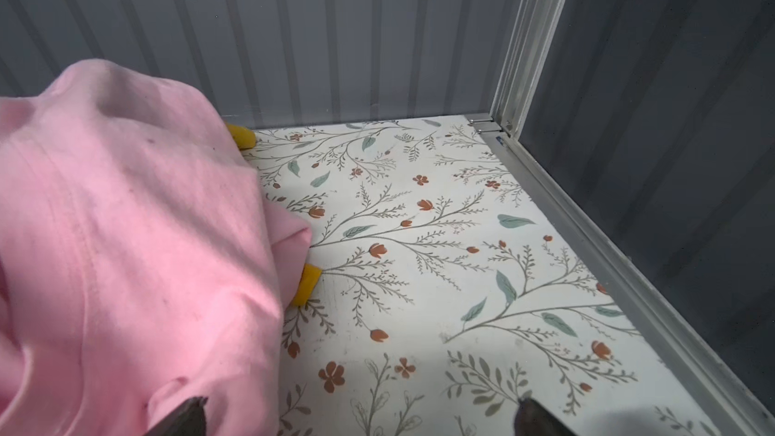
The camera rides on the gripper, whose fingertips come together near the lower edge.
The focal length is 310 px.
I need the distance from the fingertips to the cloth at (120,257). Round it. 4 inches
